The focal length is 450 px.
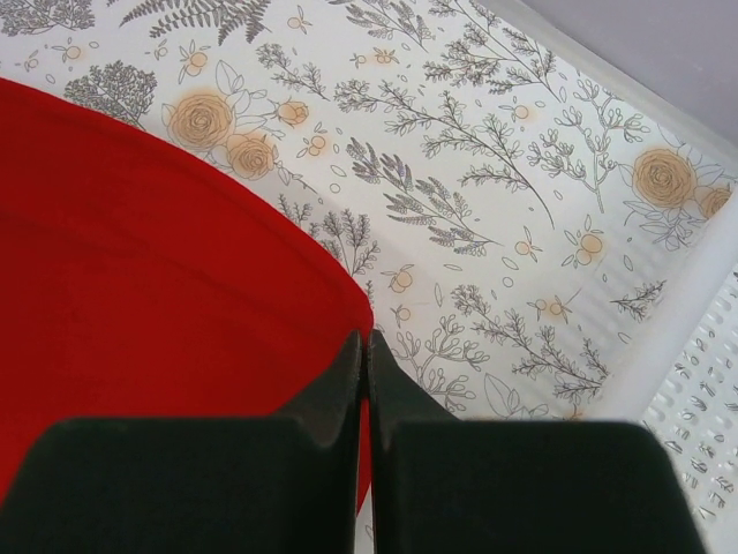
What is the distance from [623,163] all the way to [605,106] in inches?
1.56

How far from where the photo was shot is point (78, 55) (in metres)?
0.29

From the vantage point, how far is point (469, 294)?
0.26m

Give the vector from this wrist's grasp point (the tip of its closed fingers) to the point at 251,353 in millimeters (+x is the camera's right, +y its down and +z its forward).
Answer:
(-62, 19, 93)

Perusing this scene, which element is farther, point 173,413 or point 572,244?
point 572,244

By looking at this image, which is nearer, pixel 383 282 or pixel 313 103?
pixel 383 282

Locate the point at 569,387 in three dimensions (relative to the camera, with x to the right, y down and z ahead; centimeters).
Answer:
(11.2, 5.9, 25.4)

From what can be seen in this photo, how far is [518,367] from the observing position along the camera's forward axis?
0.26 metres

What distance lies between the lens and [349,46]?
29.4 centimetres

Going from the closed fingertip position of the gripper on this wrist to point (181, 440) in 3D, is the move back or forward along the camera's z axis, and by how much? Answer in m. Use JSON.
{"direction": "back", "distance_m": 0.116}

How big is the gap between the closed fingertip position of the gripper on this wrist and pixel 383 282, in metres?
0.12

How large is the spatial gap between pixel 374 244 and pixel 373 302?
3.5 cm

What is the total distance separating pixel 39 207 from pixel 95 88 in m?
0.09

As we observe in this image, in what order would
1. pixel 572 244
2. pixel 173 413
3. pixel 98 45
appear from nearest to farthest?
pixel 173 413
pixel 572 244
pixel 98 45

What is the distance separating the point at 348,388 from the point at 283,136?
0.22m

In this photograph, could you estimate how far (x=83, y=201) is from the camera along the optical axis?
246mm

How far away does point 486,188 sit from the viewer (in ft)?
0.91

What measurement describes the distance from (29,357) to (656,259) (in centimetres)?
36.3

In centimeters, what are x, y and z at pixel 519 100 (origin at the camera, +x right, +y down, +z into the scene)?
(9.6, -11.6, 28.8)

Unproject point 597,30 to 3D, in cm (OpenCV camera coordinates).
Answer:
(15.2, -16.7, 29.8)

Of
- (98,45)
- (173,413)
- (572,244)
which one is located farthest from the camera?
(98,45)

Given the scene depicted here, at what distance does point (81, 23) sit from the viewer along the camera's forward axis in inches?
11.56

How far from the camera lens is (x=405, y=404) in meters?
0.09

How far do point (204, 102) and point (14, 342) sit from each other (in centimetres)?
17.6

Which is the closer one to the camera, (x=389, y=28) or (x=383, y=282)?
(x=383, y=282)

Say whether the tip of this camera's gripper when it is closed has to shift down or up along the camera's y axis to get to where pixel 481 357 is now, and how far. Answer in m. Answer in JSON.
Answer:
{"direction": "down", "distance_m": 0.023}

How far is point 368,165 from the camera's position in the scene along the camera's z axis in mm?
278
